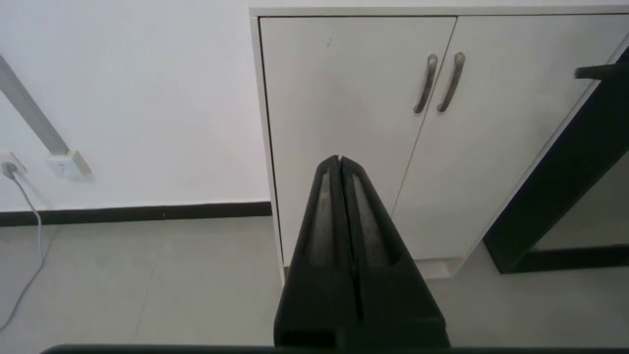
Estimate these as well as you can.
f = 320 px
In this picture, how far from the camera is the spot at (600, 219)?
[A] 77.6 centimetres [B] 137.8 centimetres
[A] 77.6 centimetres
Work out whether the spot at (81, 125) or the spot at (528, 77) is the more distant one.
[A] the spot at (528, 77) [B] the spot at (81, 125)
[B] the spot at (81, 125)
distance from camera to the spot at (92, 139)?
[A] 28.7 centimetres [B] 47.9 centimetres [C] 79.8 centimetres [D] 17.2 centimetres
[C] 79.8 centimetres
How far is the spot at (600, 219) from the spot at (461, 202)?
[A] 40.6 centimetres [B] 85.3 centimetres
[A] 40.6 centimetres
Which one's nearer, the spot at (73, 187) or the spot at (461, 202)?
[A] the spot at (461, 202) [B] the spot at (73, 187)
[A] the spot at (461, 202)
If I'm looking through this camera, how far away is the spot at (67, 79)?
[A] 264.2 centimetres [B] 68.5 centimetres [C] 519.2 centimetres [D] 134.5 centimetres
[B] 68.5 centimetres
